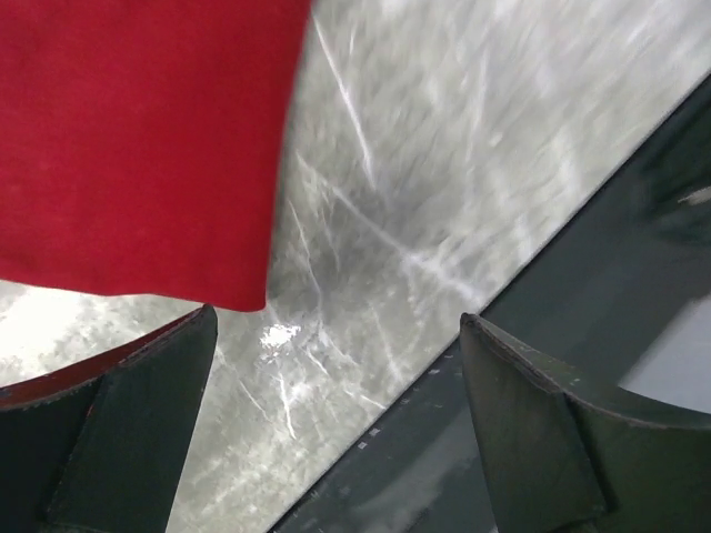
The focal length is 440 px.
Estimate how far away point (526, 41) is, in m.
0.27
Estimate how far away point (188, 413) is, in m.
0.13
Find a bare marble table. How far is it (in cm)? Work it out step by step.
Pixel: (444, 167)
Edge pixels: (288, 123), (482, 308)
Apparent span = sqrt((482 - 288)**2 + (308 - 123)**2) = 268 px
Physical span ~ 16.3 cm
Depth = focal length * physical span / apparent span = 440 * 16.3 / 268 = 26.8 cm
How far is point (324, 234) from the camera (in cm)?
25.0
